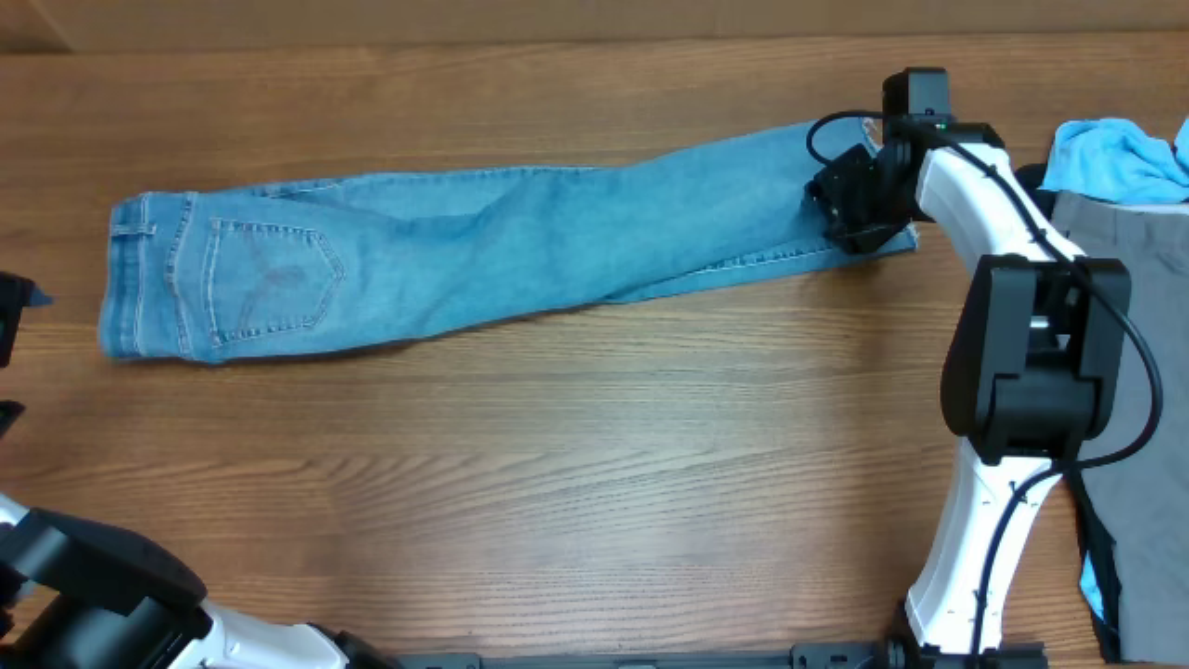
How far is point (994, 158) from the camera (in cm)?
67.9
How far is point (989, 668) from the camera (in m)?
0.670
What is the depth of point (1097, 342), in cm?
54.4
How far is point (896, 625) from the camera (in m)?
0.727
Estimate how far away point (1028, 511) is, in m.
0.601
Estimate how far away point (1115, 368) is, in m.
0.546
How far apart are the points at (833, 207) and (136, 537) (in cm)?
69.9
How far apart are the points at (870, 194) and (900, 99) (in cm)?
9.2
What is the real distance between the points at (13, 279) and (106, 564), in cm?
32.3
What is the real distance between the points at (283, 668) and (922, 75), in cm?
72.7
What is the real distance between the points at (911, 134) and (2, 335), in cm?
73.9
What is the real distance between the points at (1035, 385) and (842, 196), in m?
0.377
